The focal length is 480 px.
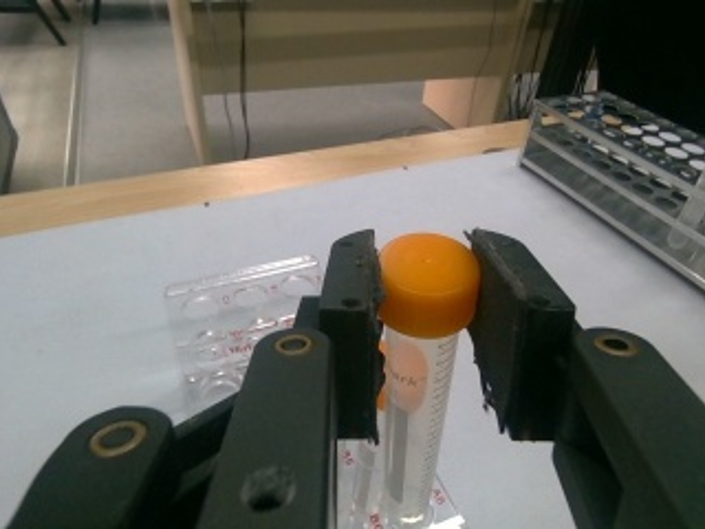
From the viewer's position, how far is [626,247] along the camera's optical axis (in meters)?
0.404

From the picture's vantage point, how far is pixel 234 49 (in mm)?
1407

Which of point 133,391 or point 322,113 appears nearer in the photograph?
point 133,391

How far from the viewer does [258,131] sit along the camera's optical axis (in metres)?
2.053

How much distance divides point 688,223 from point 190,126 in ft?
5.853

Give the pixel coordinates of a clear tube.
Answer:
[415, 386]

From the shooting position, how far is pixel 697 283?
0.358m

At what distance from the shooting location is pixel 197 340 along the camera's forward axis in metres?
0.217

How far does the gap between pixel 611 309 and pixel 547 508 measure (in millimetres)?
171

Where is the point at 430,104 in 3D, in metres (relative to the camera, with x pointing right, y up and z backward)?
(0.393, 0.800, -2.377)

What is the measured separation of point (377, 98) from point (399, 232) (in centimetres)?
219.1

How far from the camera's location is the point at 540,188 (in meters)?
0.474

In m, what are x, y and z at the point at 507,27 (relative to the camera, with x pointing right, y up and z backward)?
(0.538, 0.820, -1.623)

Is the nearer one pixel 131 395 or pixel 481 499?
pixel 481 499

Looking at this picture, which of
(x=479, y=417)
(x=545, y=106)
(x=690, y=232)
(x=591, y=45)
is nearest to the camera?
(x=479, y=417)

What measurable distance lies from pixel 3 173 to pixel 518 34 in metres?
1.728

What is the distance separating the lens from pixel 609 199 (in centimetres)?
42.3

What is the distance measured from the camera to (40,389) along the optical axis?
0.274 metres
